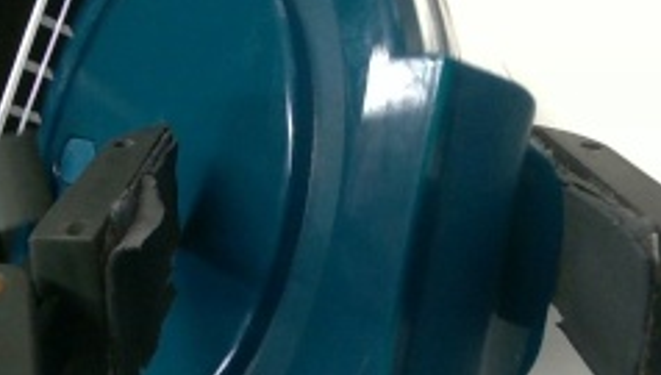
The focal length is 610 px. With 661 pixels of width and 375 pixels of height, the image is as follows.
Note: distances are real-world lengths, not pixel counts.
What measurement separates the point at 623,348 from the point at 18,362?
6.4 centimetres

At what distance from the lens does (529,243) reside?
8.7cm

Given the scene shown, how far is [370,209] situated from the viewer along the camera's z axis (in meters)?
0.071

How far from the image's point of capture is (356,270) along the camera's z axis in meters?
0.072

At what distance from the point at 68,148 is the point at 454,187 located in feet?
0.511

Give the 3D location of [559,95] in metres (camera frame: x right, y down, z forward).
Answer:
(0.129, -0.052, 0.344)

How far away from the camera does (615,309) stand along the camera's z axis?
7.4cm

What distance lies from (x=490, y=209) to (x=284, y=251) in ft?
0.091

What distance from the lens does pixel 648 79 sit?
0.313m

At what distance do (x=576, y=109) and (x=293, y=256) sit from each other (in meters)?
0.293

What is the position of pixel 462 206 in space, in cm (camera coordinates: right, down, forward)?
(1.5, 0.2, 7.0)

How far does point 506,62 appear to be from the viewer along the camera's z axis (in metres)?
0.371

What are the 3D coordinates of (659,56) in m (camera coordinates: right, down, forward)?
(0.168, -0.067, 0.311)

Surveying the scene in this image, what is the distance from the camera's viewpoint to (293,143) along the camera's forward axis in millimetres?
82

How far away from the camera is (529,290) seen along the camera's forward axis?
8.8 centimetres

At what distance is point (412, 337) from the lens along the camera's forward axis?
0.226 ft

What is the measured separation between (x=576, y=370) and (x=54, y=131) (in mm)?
265

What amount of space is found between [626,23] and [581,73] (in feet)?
0.112
